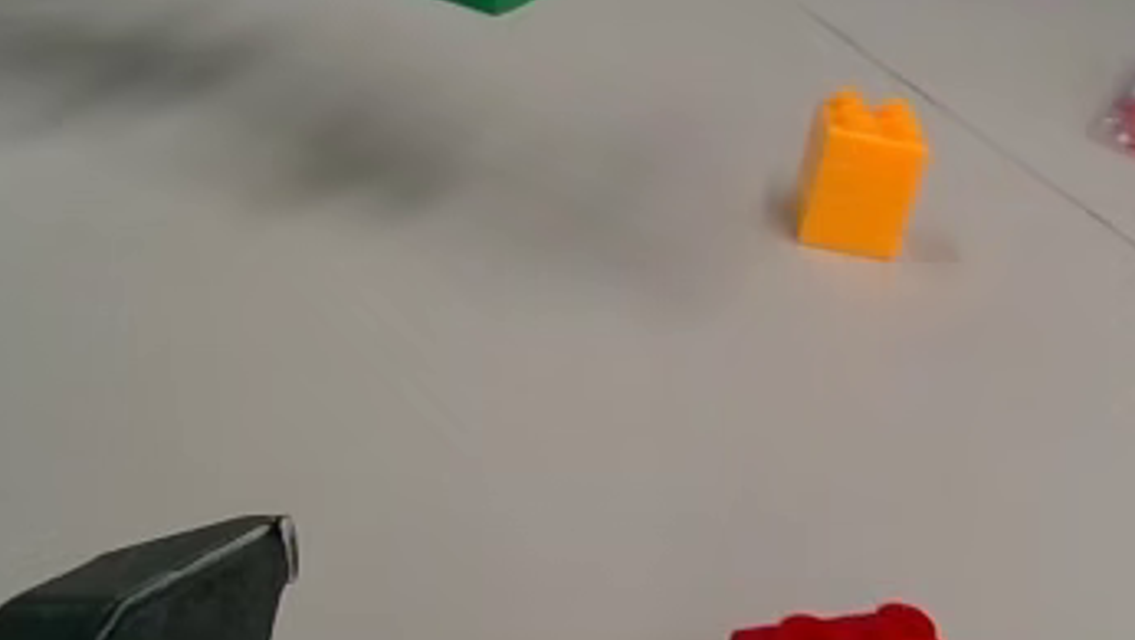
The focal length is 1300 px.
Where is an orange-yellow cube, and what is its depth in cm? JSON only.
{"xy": [870, 155], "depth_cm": 37.8}
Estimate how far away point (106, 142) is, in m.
0.35
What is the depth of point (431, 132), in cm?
40.2
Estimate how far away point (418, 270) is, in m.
0.33
